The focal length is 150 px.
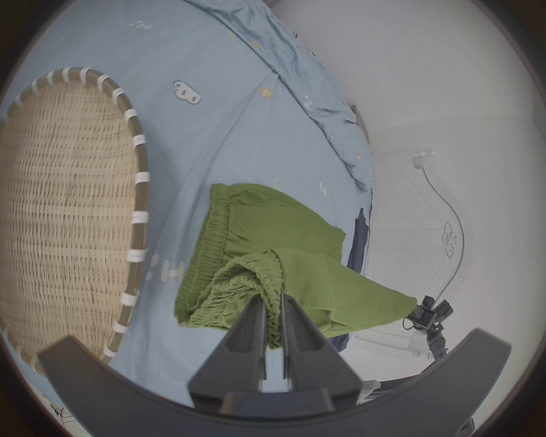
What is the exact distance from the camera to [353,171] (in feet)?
2.094

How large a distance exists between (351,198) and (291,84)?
0.526 meters

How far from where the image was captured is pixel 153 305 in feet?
0.429

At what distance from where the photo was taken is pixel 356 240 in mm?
640

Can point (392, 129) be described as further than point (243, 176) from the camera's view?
Yes

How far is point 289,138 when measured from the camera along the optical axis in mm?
331

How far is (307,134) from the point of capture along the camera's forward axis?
392mm

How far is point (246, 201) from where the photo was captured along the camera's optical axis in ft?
0.736

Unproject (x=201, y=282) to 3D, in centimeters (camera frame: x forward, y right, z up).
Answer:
(15.5, -8.3, -7.5)

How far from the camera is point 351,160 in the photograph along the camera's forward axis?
1.928ft

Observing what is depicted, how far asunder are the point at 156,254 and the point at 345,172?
71.0 centimetres

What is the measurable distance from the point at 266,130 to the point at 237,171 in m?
0.124

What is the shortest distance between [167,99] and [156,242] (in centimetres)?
19.7

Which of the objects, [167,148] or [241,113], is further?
[241,113]

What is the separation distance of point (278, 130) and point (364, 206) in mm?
785

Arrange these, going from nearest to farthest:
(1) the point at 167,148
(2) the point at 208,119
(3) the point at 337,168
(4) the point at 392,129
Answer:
(1) the point at 167,148 < (2) the point at 208,119 < (3) the point at 337,168 < (4) the point at 392,129

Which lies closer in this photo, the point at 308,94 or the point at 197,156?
the point at 197,156

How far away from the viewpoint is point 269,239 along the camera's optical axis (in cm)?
24.1

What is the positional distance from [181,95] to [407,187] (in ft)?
4.318

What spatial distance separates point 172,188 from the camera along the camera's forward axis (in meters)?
0.158

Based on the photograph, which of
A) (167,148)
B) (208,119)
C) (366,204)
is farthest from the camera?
(366,204)

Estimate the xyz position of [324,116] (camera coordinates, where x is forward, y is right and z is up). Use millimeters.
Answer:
(428, 176, 351)

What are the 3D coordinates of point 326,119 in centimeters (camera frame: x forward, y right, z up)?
(43.6, 18.5, 34.3)
